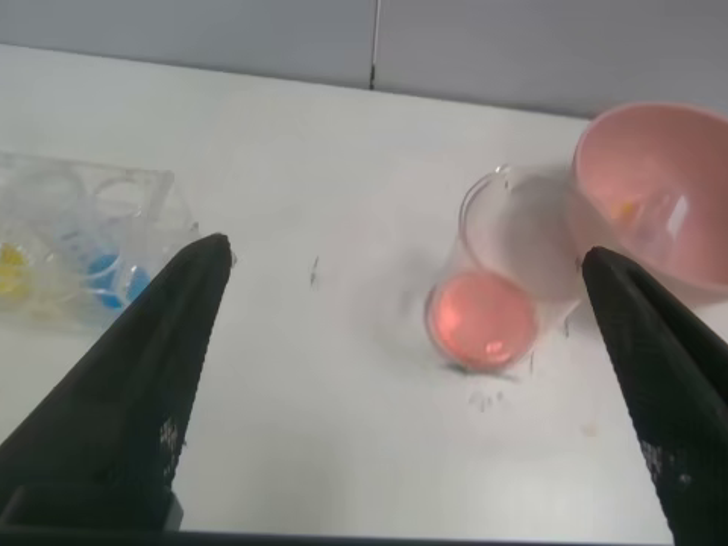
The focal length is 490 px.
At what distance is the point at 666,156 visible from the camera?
1.174 feet

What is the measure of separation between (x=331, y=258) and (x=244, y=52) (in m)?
0.210

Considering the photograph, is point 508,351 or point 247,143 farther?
point 247,143

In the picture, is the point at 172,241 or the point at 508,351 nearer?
the point at 508,351

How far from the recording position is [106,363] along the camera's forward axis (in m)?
0.077

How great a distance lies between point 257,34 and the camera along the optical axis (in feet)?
1.332

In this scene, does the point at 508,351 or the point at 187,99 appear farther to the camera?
the point at 187,99

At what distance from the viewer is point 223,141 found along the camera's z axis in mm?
397

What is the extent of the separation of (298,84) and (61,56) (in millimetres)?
213

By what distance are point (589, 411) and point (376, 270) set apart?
0.533 ft

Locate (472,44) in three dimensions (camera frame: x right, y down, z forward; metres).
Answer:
(0.086, -0.181, 0.390)

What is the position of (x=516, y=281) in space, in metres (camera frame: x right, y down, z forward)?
(0.107, 0.006, 0.344)

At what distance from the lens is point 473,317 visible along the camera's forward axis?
328 millimetres

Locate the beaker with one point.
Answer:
(498,226)

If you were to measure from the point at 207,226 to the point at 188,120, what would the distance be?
0.361 feet

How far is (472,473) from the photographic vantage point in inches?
11.05

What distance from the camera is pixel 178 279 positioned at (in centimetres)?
9.5

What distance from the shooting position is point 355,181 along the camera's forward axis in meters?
0.384
